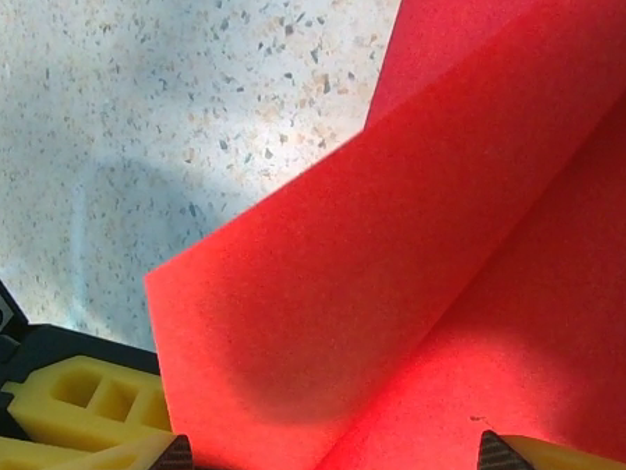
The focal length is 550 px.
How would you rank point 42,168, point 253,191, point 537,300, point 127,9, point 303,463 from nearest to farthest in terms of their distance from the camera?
point 537,300 < point 303,463 < point 253,191 < point 127,9 < point 42,168

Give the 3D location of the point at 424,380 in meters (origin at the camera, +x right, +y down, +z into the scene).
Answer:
(0.024, 0.032, 0.117)

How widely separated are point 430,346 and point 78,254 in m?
0.189

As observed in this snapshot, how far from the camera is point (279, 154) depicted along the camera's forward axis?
0.495ft

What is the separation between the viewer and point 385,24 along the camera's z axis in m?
0.123

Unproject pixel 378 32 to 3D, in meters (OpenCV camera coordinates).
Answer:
(0.015, -0.046, 0.125)

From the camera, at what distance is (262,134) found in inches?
6.11

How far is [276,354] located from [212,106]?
0.099 metres

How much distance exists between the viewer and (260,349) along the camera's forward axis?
0.096m

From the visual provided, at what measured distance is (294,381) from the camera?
10.2 cm

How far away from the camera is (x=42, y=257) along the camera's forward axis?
28.4 centimetres

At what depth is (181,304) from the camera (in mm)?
89

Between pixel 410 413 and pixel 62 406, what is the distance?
0.080 meters

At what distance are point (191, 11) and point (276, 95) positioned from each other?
0.051 meters

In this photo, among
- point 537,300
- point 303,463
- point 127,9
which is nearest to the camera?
point 537,300

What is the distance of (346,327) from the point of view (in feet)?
0.320

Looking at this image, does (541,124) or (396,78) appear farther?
(396,78)

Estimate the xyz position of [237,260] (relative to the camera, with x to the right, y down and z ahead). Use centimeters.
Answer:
(-1.2, 0.4, 8.6)

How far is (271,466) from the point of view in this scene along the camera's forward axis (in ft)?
0.394

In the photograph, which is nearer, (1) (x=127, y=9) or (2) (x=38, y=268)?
(1) (x=127, y=9)

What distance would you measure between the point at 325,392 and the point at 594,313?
0.052 metres

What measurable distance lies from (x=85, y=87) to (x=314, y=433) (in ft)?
0.615

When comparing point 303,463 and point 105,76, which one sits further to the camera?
point 105,76
